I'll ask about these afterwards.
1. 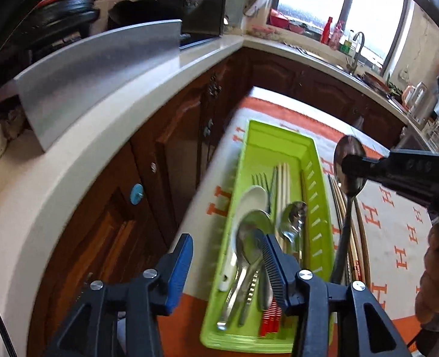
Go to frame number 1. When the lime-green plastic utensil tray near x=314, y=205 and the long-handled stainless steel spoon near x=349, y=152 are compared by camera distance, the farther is the lime-green plastic utensil tray.
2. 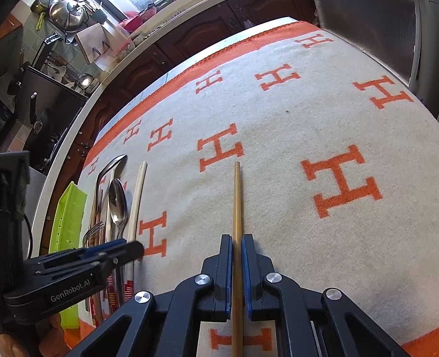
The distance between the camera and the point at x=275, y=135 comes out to 0.158 m.
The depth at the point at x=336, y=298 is 0.056 m.
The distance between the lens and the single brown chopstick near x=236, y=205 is 0.141 m.
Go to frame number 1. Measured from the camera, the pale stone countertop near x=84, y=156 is 0.138 m away.
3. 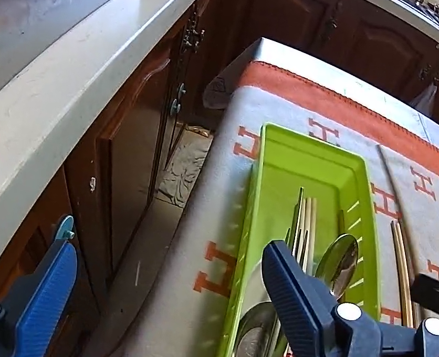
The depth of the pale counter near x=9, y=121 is 0.162 m.
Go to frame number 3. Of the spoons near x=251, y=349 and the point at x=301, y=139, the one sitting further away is the point at x=301, y=139.
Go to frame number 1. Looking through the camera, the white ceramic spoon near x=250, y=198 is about 0.211 m away.
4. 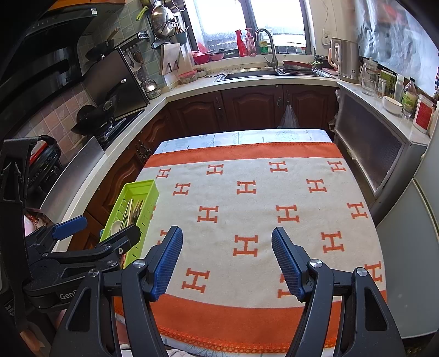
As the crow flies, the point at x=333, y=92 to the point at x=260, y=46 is 0.765 m.
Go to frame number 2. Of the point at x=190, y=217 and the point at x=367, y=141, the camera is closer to the point at x=367, y=141.
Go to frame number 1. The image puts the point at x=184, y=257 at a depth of 0.097 m.
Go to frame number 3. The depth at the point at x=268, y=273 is 0.113 m.
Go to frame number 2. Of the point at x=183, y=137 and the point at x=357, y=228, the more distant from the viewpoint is the point at x=183, y=137.
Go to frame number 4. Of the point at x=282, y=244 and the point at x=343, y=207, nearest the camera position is the point at x=282, y=244.
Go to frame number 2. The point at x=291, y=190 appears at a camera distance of 0.127 m.
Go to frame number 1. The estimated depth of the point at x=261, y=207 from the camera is 0.215 m.
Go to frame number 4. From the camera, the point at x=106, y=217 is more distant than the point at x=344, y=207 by 0.193 m.
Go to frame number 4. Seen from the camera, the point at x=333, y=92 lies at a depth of 0.762 m.
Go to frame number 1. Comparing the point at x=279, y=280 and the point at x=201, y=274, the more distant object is the point at x=201, y=274.
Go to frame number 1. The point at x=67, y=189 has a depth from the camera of 0.123 m.
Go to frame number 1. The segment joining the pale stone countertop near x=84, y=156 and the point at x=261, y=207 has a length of 0.200 m.
